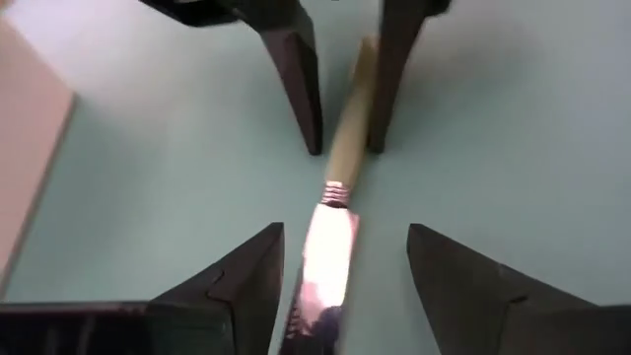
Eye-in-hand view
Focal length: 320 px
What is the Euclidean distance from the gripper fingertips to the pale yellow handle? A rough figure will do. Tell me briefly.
Around 6 centimeters to the pale yellow handle.
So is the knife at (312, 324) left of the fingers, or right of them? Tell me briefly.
That's left.
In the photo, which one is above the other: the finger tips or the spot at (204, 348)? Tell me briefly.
In the photo, the finger tips are above the spot at (204, 348).
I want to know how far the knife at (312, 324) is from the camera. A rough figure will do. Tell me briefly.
11 centimeters or so.
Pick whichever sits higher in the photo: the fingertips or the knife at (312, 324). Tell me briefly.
In the photo, the fingertips appear higher than the knife at (312, 324).
